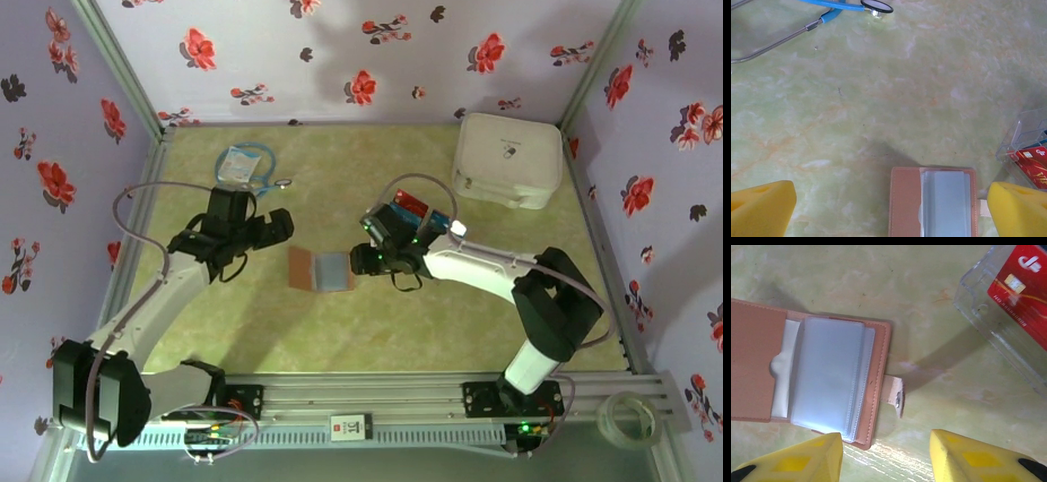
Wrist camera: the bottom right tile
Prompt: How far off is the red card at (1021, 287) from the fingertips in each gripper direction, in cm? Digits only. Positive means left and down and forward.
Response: [-7.3, -6.3, +4.5]

